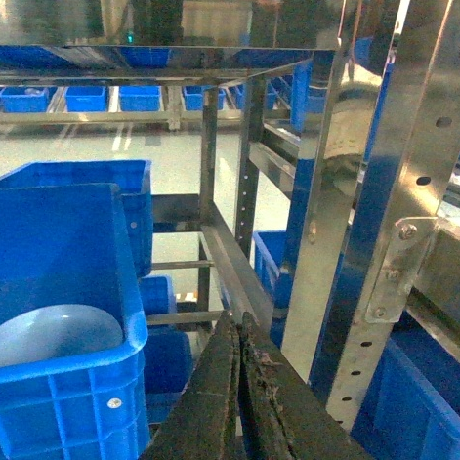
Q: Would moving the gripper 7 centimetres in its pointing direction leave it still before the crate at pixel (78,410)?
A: yep
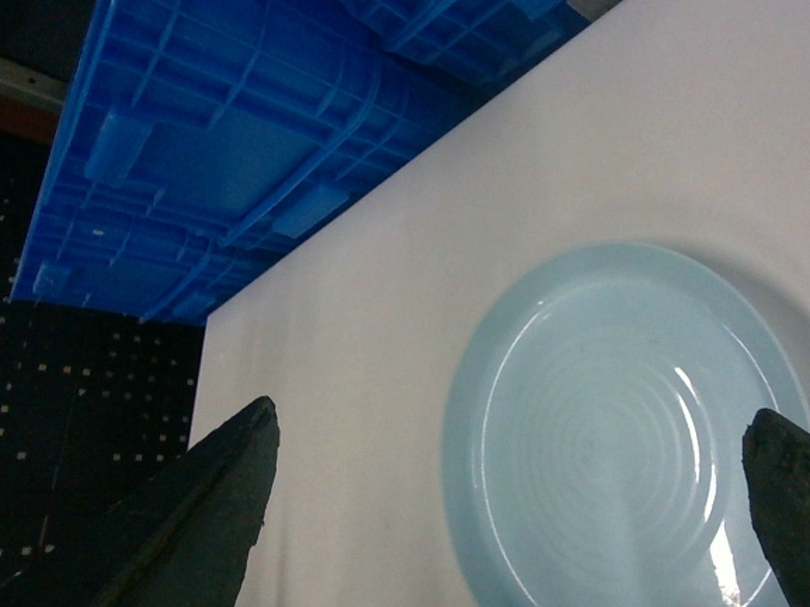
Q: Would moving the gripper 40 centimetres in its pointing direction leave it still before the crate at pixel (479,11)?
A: nope
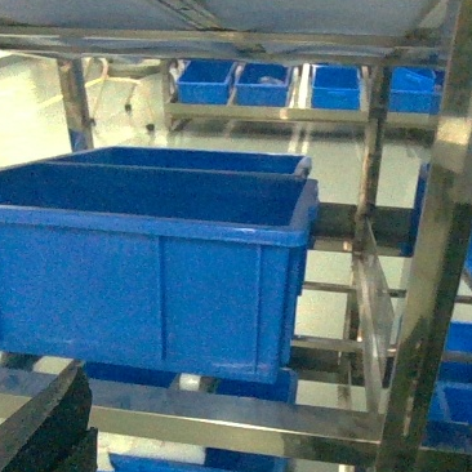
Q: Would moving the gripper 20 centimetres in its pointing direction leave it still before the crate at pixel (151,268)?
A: yep
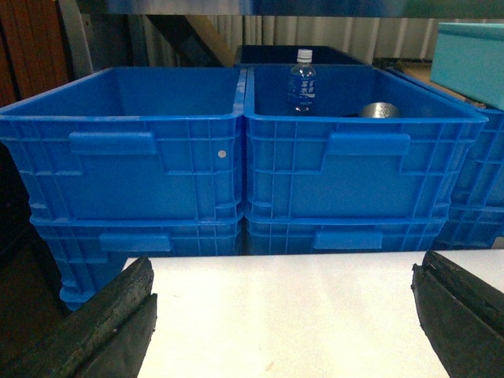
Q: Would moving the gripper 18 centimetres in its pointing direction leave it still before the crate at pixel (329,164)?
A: yep
